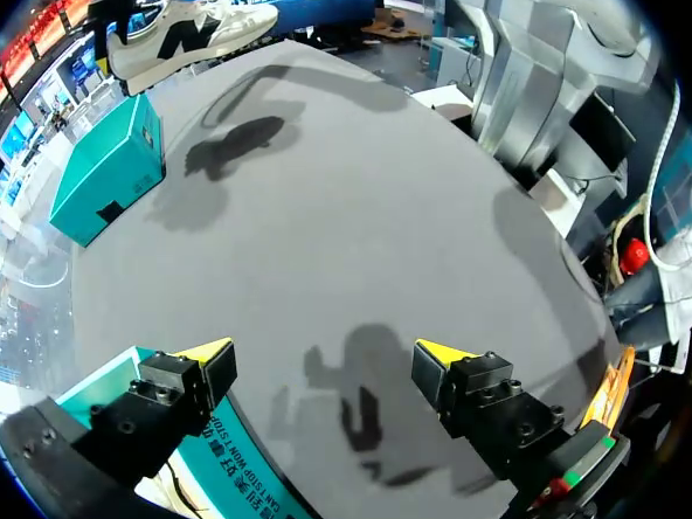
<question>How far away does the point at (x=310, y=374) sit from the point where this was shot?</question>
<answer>277 millimetres</answer>
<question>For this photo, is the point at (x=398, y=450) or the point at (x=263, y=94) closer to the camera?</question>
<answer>The point at (x=398, y=450)</answer>
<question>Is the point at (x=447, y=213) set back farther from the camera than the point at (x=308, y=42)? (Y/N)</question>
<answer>N</answer>
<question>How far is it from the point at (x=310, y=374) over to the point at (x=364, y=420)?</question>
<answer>88 millimetres</answer>
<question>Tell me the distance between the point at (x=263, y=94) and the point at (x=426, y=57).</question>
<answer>2890 millimetres</answer>
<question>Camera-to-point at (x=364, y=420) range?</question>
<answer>253 millimetres</answer>
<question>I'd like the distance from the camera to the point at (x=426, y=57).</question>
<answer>2168 millimetres</answer>
